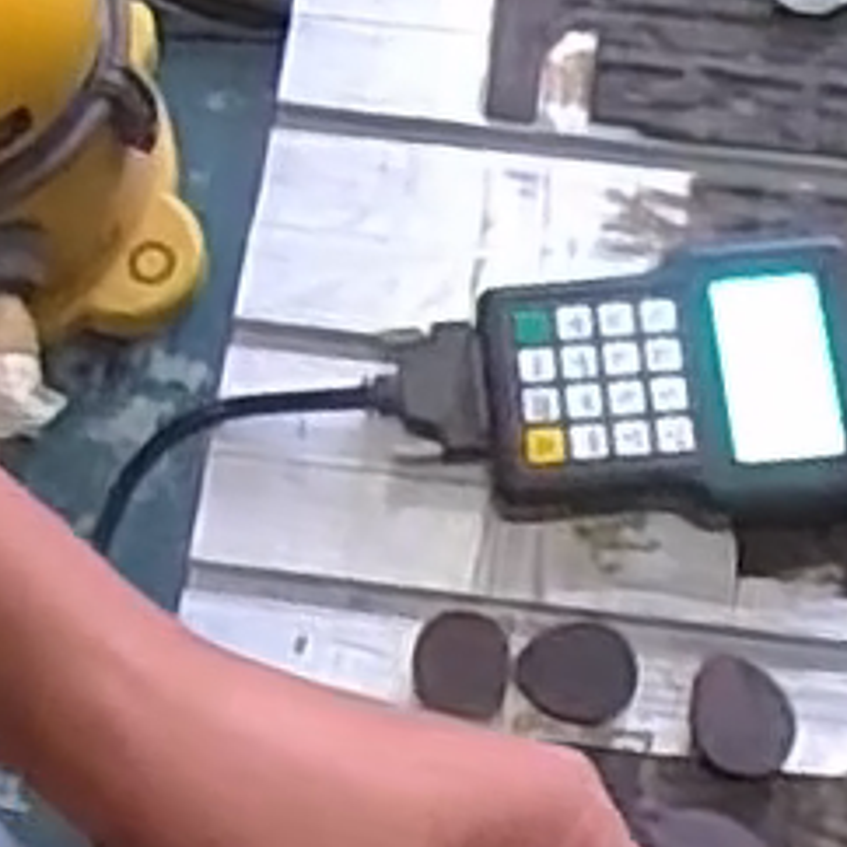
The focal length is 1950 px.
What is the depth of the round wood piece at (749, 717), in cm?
70.1
